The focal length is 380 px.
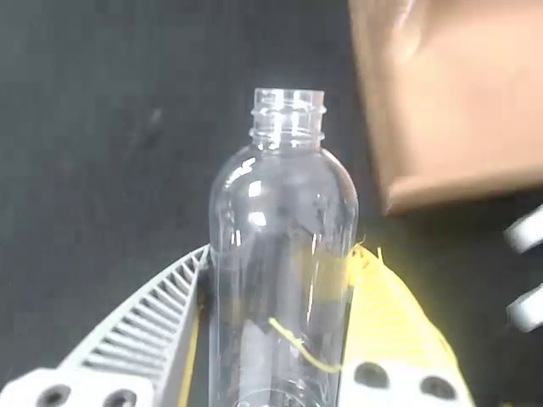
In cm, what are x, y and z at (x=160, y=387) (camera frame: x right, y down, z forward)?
(-2.1, 3.8, 7.8)

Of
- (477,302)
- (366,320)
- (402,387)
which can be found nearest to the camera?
(402,387)

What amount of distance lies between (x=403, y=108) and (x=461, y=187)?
87 mm

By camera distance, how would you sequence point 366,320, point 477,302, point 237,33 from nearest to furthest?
1. point 366,320
2. point 477,302
3. point 237,33

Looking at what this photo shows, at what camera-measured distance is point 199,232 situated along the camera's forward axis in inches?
12.33

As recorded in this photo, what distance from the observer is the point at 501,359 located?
0.235 meters

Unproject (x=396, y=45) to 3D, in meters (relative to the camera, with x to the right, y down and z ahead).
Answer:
(0.104, -0.119, 0.300)

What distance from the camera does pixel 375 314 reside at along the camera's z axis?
99 millimetres

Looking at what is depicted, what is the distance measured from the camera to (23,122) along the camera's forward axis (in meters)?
0.410

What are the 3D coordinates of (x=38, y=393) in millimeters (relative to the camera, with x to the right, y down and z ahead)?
(-41, 35, 70)

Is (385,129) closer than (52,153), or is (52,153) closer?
(385,129)

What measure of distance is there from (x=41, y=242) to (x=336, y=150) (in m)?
0.282

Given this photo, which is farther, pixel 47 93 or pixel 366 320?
pixel 47 93

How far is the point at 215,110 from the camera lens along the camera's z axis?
338mm

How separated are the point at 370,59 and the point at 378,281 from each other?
239mm

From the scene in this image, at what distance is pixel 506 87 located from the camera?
0.270m

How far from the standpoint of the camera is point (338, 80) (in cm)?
30.9

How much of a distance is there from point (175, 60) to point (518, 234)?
313mm

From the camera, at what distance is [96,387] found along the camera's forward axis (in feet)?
0.239

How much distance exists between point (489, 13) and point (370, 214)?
17.3cm

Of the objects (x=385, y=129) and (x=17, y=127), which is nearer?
(x=385, y=129)

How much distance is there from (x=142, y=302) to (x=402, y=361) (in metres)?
0.065

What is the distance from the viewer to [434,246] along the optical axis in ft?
0.857
